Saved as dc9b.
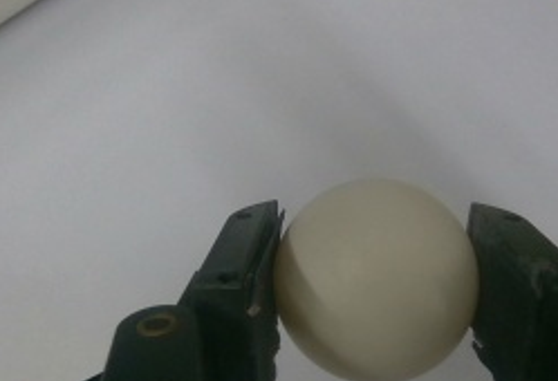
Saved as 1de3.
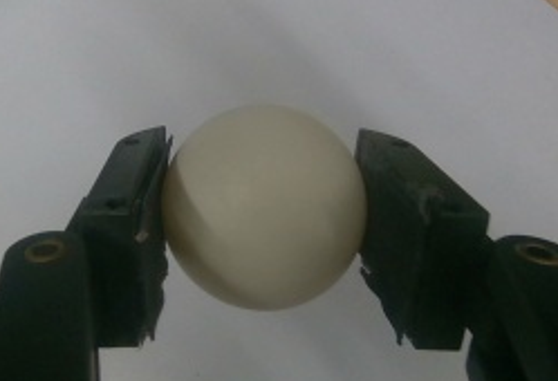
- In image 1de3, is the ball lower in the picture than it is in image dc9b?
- no
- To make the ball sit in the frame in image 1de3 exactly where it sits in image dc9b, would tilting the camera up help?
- yes
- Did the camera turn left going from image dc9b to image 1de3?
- no
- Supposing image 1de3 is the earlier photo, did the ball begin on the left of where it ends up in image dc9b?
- yes
